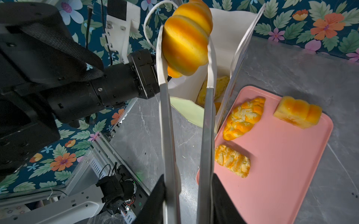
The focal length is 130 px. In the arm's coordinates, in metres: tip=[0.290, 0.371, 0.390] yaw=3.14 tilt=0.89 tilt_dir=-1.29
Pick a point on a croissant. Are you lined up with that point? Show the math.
Croissant: pixel (186, 38)
Spot straight below the gripper: (186, 180)
Gap right in the picture ≈ 0.007 m
Gap up in the picture ≈ 0.111 m
Picture right, in the arm's axes = (cos(yaw), sin(yaw)) = (cos(3.14), sin(3.14)) = (-1.000, 0.002)
Picture up, in the arm's axes = (-sin(yaw), cos(yaw)) = (-0.002, -1.000)
Move = gap right · picture right + gap up · picture up = 0.007 · (-1.000, 0.002) + 0.111 · (-0.002, -1.000) = (-0.007, -0.111) m
Target = tip + move = (0.290, 0.371) + (-0.007, -0.111) = (0.283, 0.260) m
Length of the move = √((-0.007)² + (-0.111)²) = 0.111 m
Lined up (within 0.02 m)? 0.111 ≥ 0.02, so no
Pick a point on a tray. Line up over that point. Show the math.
Tray: pixel (281, 175)
Spot straight below the gripper: (186, 180)
Gap right in the picture ≈ 0.162 m
Gap up in the picture ≈ -0.023 m (measured in the arm's xy plane; from this camera angle, the point appears above the landing spot)
Picture right, in the arm's axes = (cos(yaw), sin(yaw)) = (cos(3.14), sin(3.14)) = (-1.000, 0.002)
Picture up, in the arm's axes = (-sin(yaw), cos(yaw)) = (-0.002, -1.000)
Move = gap right · picture right + gap up · picture up = 0.162 · (-1.000, 0.002) + (-0.023) · (-0.002, -1.000) = (-0.162, 0.023) m
Target = tip + move = (0.290, 0.371) + (-0.162, 0.023) = (0.128, 0.394) m
Length of the move = √((-0.162)² + 0.023²) = 0.164 m
Lined up to begin with (within 0.02 m)? 0.164 ≥ 0.02, so no
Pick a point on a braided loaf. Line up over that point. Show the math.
Braided loaf: pixel (242, 118)
Spot straight below the gripper: (186, 180)
Gap right in the picture ≈ 0.079 m
Gap up in the picture ≈ 0.137 m
Picture right, in the arm's axes = (cos(yaw), sin(yaw)) = (cos(3.14), sin(3.14)) = (-1.000, 0.002)
Picture up, in the arm's axes = (-sin(yaw), cos(yaw)) = (-0.002, -1.000)
Move = gap right · picture right + gap up · picture up = 0.079 · (-1.000, 0.002) + 0.137 · (-0.002, -1.000) = (-0.079, -0.137) m
Target = tip + move = (0.290, 0.371) + (-0.079, -0.137) = (0.211, 0.234) m
Length of the move = √((-0.079)² + (-0.137)²) = 0.158 m
Lined up to begin with (within 0.02 m)? 0.158 ≥ 0.02, so no
